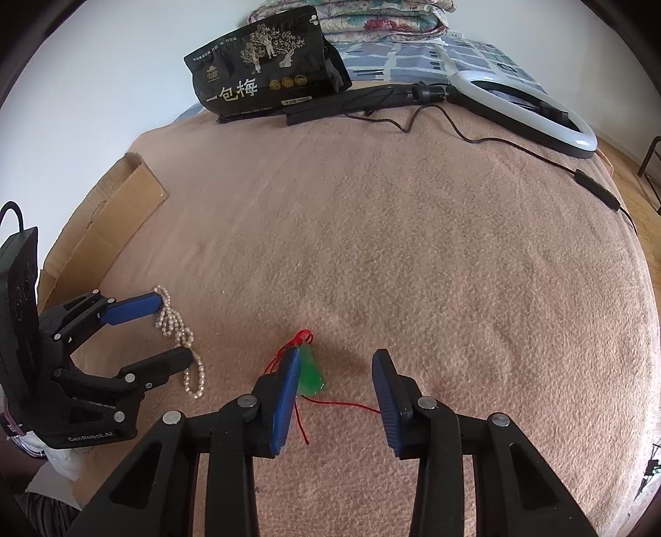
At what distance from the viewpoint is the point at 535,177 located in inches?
6.66

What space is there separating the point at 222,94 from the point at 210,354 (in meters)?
0.37

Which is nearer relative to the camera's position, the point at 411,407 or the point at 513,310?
the point at 411,407

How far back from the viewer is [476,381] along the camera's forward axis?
11.5 cm

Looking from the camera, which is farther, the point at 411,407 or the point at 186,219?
the point at 186,219

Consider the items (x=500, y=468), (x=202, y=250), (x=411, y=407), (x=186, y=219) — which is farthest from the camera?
(x=186, y=219)

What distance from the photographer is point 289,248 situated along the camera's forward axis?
179mm

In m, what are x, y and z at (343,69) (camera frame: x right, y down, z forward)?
(0.016, -0.296, 0.251)

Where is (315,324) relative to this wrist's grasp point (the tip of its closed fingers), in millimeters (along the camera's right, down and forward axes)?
(-11, -15, 20)

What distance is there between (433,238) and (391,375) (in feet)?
0.35

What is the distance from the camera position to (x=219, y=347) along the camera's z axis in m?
0.15

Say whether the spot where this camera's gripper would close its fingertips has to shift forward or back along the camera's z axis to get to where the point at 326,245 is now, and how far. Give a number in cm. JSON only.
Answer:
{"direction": "forward", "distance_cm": 4.4}

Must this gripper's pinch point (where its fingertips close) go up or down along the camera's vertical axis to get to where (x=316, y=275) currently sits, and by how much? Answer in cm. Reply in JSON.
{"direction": "up", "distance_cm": 4.4}

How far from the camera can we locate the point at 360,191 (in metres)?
0.19

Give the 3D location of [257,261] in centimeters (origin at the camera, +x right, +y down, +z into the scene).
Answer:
(-5.5, -1.9, 18.0)

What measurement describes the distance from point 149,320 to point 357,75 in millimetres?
530

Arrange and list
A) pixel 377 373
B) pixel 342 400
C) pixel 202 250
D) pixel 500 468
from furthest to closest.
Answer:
pixel 202 250 > pixel 342 400 > pixel 377 373 > pixel 500 468

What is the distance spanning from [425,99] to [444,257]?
24.5 cm

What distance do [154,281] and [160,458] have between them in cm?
20.2

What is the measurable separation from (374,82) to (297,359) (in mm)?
410

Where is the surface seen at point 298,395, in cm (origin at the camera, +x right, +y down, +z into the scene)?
(-1.9, 6.0, 13.2)

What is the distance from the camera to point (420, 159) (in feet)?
0.66

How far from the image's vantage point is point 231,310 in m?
0.17

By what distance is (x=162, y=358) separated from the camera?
5.11 inches

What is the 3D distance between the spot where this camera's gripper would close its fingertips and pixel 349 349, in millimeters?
13

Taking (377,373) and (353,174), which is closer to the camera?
(377,373)

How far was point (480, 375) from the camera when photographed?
0.380ft
